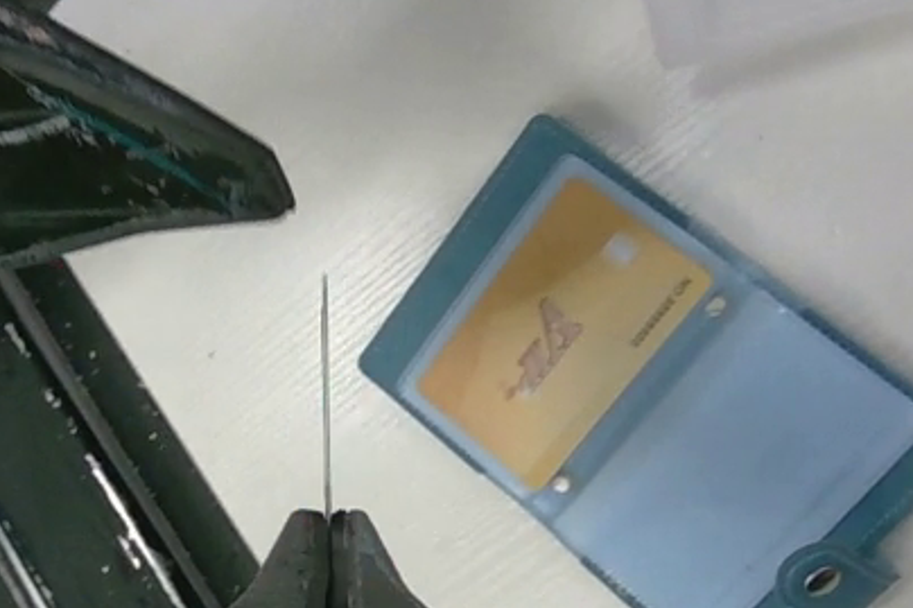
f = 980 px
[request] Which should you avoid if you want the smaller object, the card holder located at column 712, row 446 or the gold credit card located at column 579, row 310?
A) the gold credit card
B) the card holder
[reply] B
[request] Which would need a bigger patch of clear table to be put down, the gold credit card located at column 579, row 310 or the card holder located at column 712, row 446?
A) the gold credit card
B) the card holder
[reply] B
